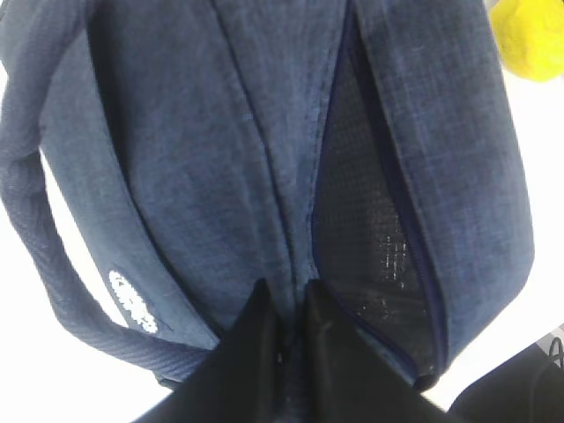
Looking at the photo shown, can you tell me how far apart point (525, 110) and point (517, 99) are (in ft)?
0.037

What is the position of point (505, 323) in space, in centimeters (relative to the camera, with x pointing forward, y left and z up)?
(35.1, -17.9, -10.2)

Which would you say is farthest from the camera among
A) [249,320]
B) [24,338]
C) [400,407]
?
[24,338]

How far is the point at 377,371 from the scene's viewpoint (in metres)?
0.076

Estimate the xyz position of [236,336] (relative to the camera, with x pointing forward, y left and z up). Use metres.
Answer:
(0.087, 0.009, -0.028)

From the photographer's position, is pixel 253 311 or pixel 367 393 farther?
pixel 253 311

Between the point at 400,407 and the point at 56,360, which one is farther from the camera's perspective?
the point at 56,360

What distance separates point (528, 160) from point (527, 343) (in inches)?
5.81

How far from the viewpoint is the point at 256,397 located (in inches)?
2.64

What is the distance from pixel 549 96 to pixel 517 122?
0.033 m

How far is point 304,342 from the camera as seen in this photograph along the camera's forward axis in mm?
94

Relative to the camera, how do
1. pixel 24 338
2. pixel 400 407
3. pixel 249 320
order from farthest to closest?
1. pixel 24 338
2. pixel 249 320
3. pixel 400 407

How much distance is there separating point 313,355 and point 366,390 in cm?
1.6

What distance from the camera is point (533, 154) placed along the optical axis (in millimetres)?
343

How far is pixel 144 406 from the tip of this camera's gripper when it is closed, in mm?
247

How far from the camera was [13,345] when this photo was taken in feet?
0.975

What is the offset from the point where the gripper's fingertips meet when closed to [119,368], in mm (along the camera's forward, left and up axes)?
(188, 117, -89)

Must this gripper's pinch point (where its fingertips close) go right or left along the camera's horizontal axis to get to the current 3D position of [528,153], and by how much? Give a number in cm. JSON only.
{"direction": "right", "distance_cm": 19.0}

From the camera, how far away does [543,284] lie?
0.353 m

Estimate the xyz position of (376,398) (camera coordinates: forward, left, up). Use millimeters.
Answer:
(67, -15, -31)

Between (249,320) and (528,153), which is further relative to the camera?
(528,153)

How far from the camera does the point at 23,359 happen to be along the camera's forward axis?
299 mm

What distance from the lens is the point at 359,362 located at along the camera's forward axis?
0.256 feet

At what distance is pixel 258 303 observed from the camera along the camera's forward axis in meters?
0.100

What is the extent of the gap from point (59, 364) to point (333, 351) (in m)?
0.288

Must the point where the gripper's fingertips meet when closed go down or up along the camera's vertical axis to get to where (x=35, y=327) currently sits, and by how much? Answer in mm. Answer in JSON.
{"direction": "down", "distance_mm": 57}
